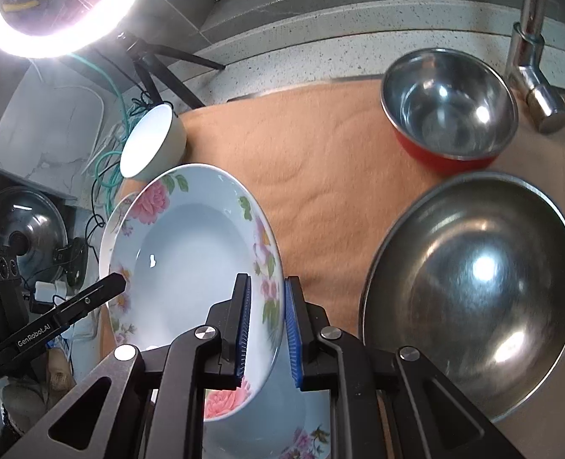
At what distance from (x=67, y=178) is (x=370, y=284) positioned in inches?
24.39

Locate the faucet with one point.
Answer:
(533, 42)

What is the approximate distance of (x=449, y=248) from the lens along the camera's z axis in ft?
0.42

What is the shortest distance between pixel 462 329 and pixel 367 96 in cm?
21.3

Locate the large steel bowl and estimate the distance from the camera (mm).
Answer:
[473, 304], 121 mm

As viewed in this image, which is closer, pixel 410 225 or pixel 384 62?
pixel 410 225

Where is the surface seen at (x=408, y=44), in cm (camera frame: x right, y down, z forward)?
(16.7, -23.1, 24.3)

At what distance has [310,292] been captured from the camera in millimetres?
206

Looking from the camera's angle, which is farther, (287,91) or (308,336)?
(287,91)

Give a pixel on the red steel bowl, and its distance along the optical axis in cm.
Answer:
(448, 109), 16.3 cm

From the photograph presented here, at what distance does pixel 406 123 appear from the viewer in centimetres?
16.9

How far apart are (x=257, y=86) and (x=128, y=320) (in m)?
0.34

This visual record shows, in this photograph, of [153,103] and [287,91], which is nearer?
[287,91]

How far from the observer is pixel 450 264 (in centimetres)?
12.8

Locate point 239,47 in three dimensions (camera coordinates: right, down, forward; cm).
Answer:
(-6.3, -29.1, 34.2)

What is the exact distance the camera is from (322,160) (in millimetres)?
227

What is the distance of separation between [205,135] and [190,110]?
67mm

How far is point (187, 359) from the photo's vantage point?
6.5 cm

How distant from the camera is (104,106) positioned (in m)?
0.48

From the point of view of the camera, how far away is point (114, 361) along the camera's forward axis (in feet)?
0.20
